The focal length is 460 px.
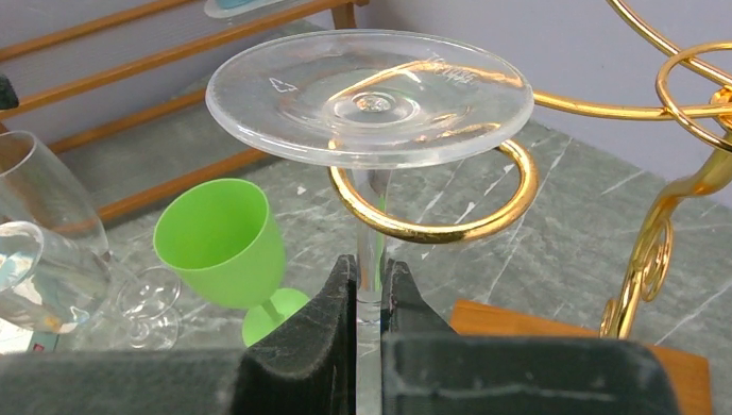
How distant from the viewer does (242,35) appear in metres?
0.520

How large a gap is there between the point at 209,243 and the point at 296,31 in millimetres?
525

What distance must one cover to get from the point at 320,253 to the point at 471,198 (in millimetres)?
181

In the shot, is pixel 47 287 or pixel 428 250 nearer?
pixel 47 287

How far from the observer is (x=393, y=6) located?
65.6 centimetres

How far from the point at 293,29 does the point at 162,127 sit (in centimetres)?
28.0

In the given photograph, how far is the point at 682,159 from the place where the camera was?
1.542 feet

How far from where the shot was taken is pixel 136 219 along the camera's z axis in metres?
0.581

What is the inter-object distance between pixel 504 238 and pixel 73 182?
399mm

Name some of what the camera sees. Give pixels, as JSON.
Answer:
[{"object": "clear wine glass", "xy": [369, 99]}]

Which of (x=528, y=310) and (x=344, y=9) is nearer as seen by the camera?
(x=528, y=310)

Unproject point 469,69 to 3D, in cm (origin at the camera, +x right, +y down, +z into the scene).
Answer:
(2.5, -3.4, 11.1)

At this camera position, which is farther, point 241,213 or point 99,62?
point 99,62

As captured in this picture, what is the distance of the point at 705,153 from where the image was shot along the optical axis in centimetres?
44.8

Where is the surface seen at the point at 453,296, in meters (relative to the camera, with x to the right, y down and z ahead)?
(0.086, 0.087, 0.448)

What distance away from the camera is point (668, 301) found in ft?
1.337

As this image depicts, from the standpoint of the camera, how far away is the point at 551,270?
0.447 meters

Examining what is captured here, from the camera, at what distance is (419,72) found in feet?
0.370
